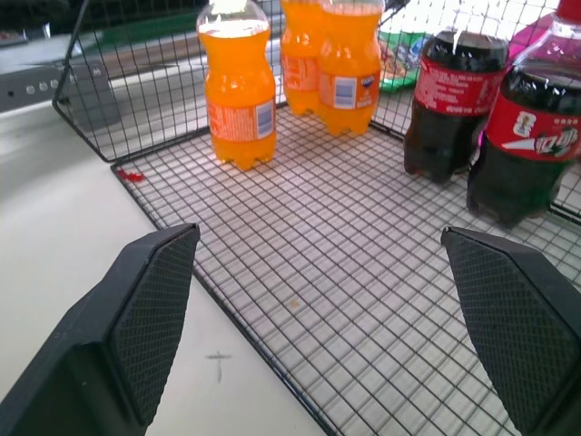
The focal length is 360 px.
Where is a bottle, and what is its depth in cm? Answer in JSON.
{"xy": [232, 26], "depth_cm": 26.5}
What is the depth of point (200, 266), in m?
0.253
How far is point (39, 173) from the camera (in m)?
0.339
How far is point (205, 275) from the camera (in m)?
0.247
